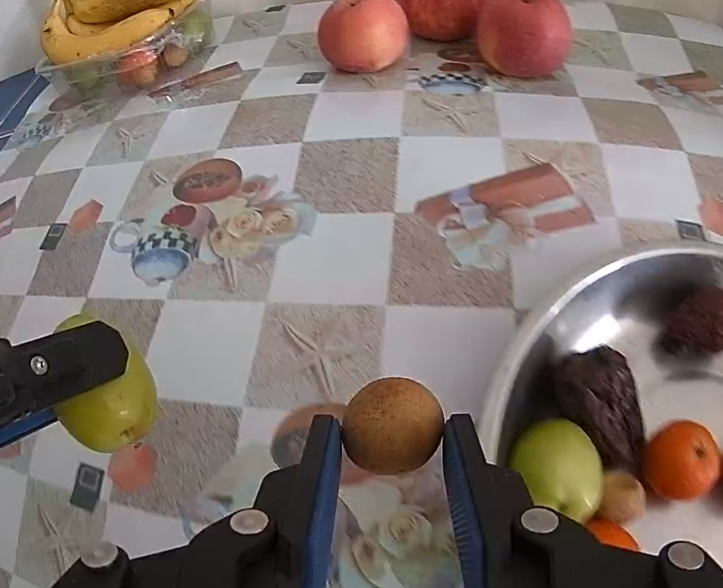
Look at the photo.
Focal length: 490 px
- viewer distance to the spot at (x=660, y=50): 0.347 m.
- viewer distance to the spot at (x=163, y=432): 0.228 m.
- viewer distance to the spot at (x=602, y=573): 0.060 m.
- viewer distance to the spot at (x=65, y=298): 0.286 m.
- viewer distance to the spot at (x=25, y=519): 0.207 m.
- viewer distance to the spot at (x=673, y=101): 0.309 m.
